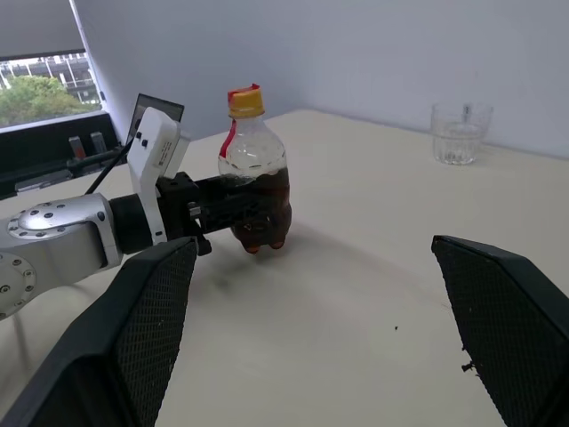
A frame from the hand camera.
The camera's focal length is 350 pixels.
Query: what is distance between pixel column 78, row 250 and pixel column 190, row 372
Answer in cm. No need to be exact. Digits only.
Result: 12
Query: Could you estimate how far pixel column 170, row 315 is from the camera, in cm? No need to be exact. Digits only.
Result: 8
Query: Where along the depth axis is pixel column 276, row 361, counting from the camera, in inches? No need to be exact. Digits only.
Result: 10
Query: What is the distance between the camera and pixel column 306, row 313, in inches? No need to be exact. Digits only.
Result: 12
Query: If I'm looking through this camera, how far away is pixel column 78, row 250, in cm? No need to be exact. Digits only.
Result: 25
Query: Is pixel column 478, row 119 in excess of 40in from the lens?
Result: No
